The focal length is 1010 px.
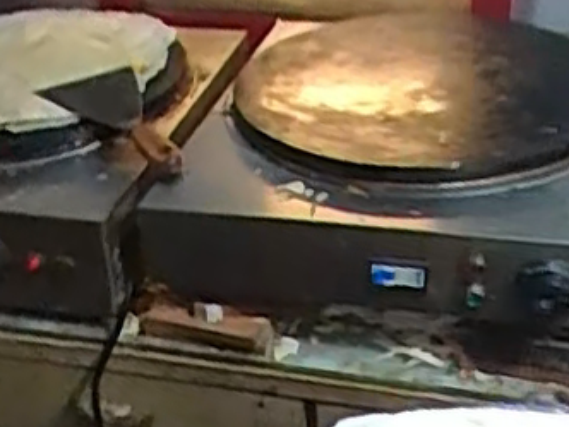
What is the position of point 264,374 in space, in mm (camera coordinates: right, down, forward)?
(-18, 150, 933)

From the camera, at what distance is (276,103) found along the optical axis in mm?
1030

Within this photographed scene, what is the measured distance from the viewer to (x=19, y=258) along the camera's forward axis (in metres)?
0.952

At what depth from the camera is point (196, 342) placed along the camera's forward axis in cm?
95.2

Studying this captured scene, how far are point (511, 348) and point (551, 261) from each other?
103mm

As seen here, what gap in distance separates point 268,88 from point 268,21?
0.254 metres

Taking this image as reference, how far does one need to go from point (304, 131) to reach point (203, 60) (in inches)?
10.99

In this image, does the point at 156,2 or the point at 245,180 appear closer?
the point at 245,180

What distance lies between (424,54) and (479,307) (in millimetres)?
326

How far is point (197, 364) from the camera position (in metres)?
0.954

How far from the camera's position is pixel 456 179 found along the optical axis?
87.8 cm

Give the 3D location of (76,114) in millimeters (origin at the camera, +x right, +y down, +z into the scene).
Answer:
(-212, -101, 1026)

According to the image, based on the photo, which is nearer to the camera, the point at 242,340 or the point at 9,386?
the point at 242,340

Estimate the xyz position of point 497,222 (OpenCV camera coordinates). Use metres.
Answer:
(0.176, 0.007, 0.836)

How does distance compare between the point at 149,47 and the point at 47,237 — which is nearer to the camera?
the point at 47,237

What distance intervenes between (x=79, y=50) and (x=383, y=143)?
1.413 feet

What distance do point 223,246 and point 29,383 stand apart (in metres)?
0.265

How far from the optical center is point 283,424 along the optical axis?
0.948m

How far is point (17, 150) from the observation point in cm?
101.6

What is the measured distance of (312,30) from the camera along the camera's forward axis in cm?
121.7

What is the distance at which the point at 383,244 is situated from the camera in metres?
0.861

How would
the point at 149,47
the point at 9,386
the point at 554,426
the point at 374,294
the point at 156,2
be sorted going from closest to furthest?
the point at 554,426
the point at 374,294
the point at 9,386
the point at 149,47
the point at 156,2

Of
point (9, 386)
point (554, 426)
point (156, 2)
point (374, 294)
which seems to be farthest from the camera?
point (156, 2)
